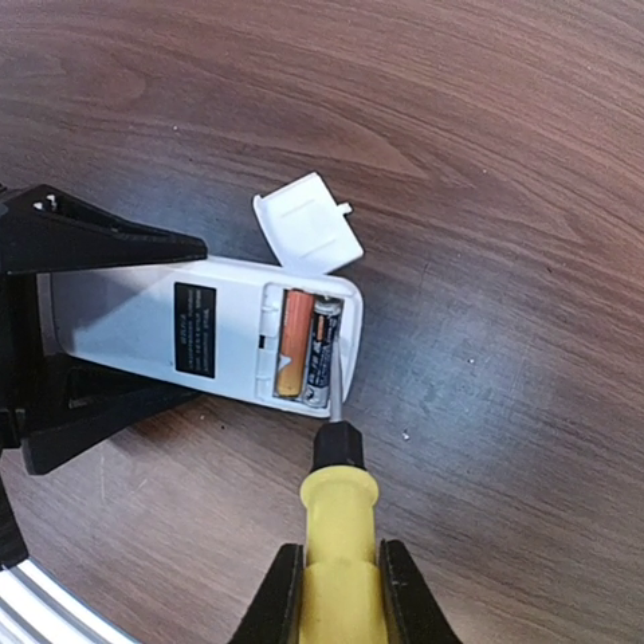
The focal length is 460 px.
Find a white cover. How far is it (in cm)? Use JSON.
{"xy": [307, 223], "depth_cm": 20.7}
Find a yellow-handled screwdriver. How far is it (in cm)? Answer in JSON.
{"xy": [334, 515], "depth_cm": 9.2}
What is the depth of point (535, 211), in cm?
20.2
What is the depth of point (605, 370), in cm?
18.2
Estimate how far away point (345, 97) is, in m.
0.225
